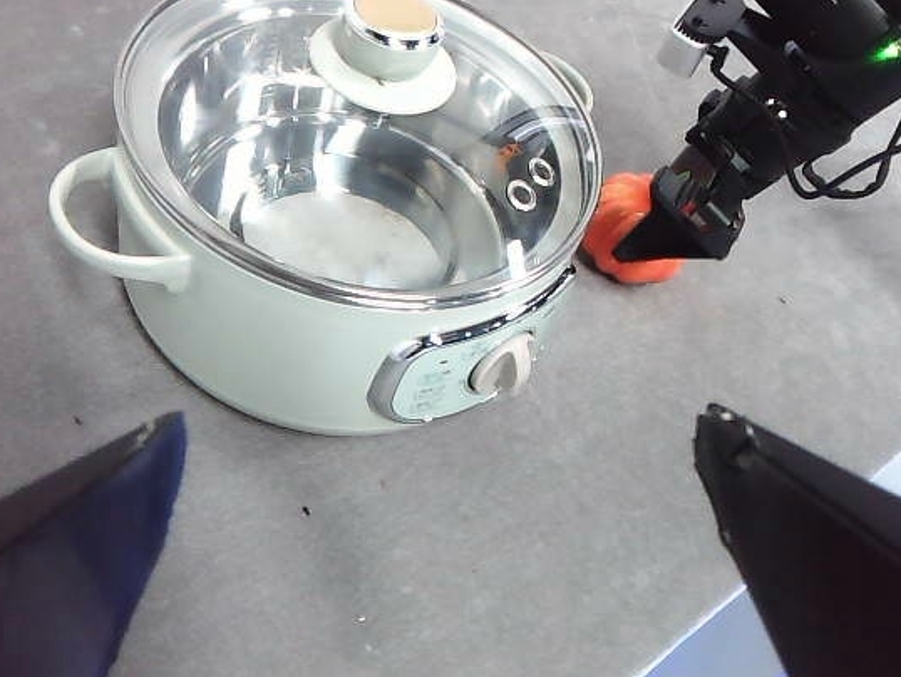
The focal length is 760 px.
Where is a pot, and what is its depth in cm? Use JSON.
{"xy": [352, 173], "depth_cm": 51.0}
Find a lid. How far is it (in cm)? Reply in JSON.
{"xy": [359, 139], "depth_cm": 49.6}
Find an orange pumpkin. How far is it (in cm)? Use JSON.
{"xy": [623, 206], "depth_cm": 51.5}
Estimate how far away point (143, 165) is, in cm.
32.7
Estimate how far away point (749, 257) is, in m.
0.603
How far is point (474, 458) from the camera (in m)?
0.434
